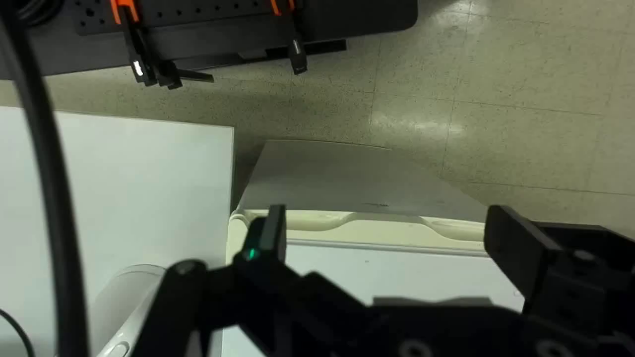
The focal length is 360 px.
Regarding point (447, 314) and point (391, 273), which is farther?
point (391, 273)

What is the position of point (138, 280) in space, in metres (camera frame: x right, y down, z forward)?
(-0.313, 0.176, 0.634)

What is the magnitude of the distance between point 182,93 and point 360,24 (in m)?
1.045

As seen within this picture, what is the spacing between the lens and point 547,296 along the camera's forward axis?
9.5cm

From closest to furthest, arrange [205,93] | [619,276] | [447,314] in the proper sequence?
1. [447,314]
2. [619,276]
3. [205,93]

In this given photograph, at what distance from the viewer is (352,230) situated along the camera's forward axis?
1.740 ft

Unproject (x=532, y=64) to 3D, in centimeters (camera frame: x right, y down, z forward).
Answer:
(85.7, -46.4, 146.3)

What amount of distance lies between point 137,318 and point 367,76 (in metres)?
1.191

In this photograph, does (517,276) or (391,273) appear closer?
(517,276)

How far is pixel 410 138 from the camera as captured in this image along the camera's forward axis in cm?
149.5

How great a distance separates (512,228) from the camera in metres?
0.142

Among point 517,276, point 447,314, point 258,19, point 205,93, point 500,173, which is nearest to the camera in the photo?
point 447,314

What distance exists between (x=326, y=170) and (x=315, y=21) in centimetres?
36.6

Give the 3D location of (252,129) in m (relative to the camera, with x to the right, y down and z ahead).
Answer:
(-0.263, -0.202, 1.450)

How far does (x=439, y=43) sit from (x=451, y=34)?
2.19 inches

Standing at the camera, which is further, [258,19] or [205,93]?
[205,93]

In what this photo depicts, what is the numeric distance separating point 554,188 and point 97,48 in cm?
172.0

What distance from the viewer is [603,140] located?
155.4 cm

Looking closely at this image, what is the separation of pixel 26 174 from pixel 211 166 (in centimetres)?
31.6

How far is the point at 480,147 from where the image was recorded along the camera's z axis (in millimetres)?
1521

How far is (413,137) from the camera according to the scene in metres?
1.495

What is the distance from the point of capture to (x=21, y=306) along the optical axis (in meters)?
0.679

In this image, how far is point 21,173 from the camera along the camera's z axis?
62.9 cm
